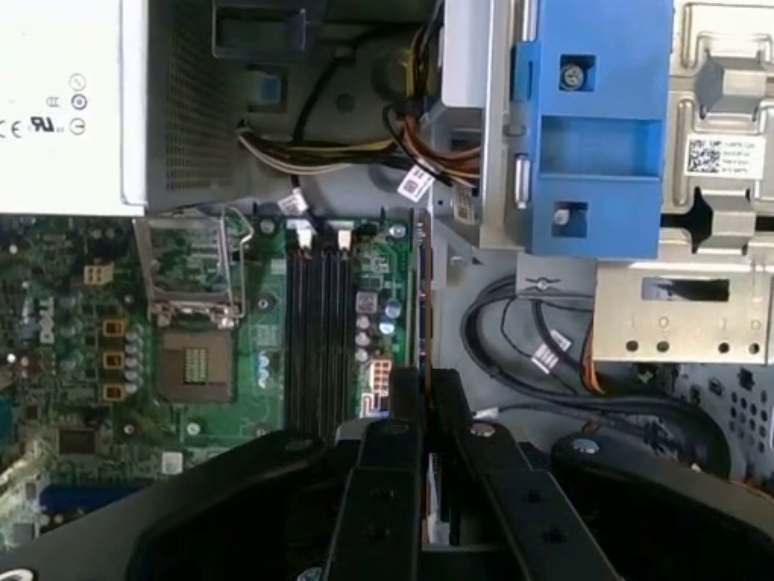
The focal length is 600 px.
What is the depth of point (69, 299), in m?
0.327
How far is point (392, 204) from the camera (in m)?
0.343
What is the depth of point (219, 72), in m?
0.277
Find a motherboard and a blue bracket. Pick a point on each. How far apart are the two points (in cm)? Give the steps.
Motherboard: pixel (161, 339), depth ≈ 33.7 cm
Blue bracket: pixel (592, 73), depth ≈ 17.9 cm
Offset in the image plane ≈ 21.7 cm
Depth offset = 33.7 - 17.9 = 15.8 cm
Total distance = √(offset in the image plane² + depth offset²) = √(21.7² + 15.8²) = 26.8 cm
